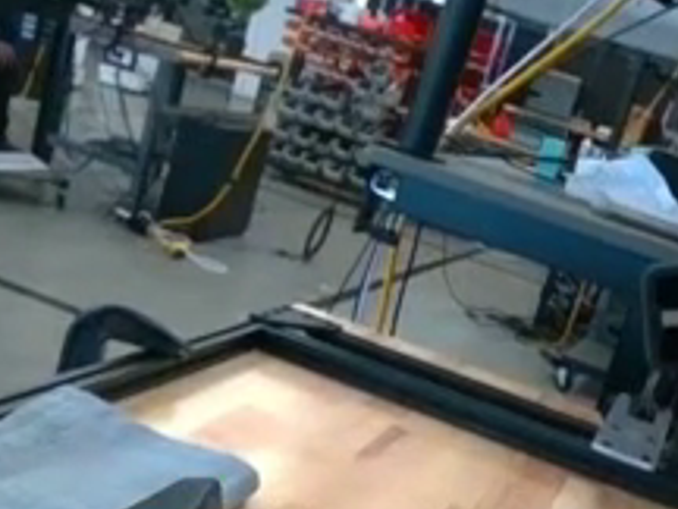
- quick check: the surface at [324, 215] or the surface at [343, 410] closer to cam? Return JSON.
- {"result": "surface at [343, 410]"}
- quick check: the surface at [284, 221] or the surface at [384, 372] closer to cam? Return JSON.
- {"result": "surface at [384, 372]"}
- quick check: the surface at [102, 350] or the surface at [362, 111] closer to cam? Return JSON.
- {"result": "surface at [102, 350]"}
